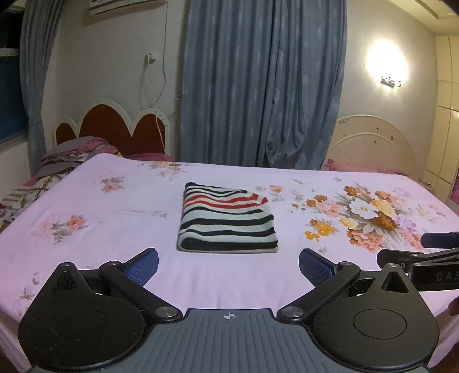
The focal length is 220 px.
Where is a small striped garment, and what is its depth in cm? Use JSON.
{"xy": [227, 221], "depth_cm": 50.5}
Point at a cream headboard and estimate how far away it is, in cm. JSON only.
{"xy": [373, 146], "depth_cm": 196.9}
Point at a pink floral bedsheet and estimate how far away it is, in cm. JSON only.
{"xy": [115, 229], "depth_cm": 47.5}
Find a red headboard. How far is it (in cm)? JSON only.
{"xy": [115, 129], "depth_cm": 179.9}
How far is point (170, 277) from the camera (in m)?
0.375
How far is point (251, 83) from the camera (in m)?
1.674
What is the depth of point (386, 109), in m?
1.805
